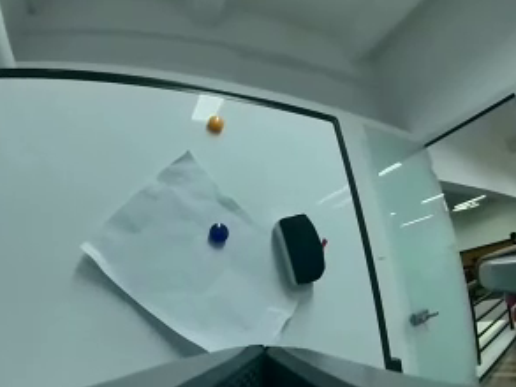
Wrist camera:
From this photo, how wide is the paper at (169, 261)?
about 20.5 cm
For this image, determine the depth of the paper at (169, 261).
about 35.9 cm
